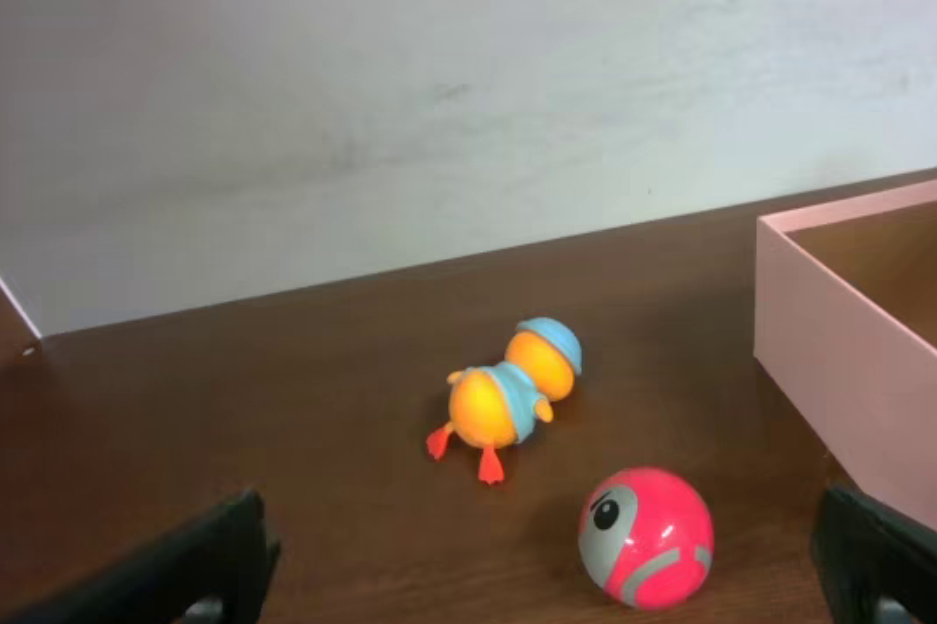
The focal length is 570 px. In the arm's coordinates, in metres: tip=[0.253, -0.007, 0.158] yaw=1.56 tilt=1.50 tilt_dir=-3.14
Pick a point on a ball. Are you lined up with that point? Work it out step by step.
Ball: pixel (645, 533)
Spot straight below the gripper: below the picture
Gap right in the picture ≈ 0.020 m
Gap up in the picture ≈ 0.086 m
Picture right, in the arm's axes = (cos(yaw), sin(yaw)) = (cos(1.56), sin(1.56)) = (0.011, 1.000)
Picture up, in the arm's axes = (-sin(yaw), cos(yaw)) = (-1.000, 0.011)
Move = gap right · picture right + gap up · picture up = 0.020 · (0.011, 1.000) + 0.086 · (-1.000, 0.011) = (-0.086, 0.021) m
New position = tip + move = (0.253, -0.007) + (-0.086, 0.021) = (0.167, 0.014) m
Length of the move = √((-0.086)² + 0.021²) = 0.089 m
Lined up (within 0.02 m)? 0.089 ≥ 0.02, so no
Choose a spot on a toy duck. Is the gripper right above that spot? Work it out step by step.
Toy duck: pixel (501, 395)
Spot straight below the gripper: below the picture
Gap right in the picture ≈ -0.049 m
Gap up in the picture ≈ 0.201 m
Picture right, in the arm's axes = (cos(yaw), sin(yaw)) = (cos(1.56), sin(1.56)) = (0.011, 1.000)
Picture up, in the arm's axes = (-sin(yaw), cos(yaw)) = (-1.000, 0.011)
Move = gap right · picture right + gap up · picture up = -0.049 · (0.011, 1.000) + 0.201 · (-1.000, 0.011) = (-0.202, -0.047) m
New position = tip + move = (0.253, -0.007) + (-0.202, -0.047) = (0.051, -0.054) m
Length of the move = √((-0.202)² + (-0.047)²) = 0.207 m
Lined up (within 0.02 m)? 0.207 ≥ 0.02, so no
